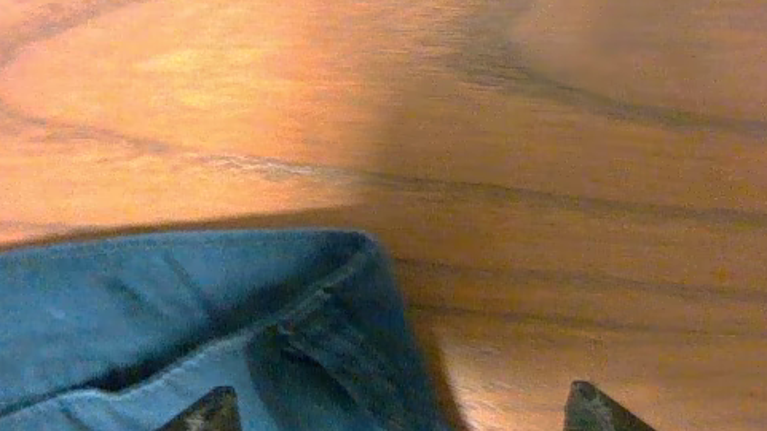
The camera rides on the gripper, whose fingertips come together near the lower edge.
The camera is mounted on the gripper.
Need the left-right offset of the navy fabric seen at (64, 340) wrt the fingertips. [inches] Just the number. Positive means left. 3.4
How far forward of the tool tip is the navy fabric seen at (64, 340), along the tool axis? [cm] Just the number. 3.7
